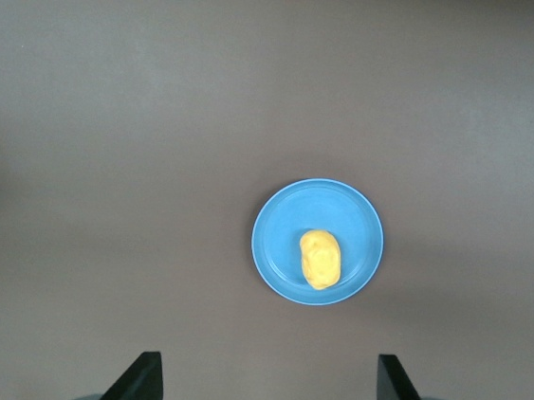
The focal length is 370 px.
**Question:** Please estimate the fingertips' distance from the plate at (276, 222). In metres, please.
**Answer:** 0.40 m.

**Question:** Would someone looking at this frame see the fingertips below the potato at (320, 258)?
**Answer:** Yes.

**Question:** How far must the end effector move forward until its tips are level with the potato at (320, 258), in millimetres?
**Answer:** 367 mm.

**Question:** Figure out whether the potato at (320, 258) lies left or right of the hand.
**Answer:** Right.

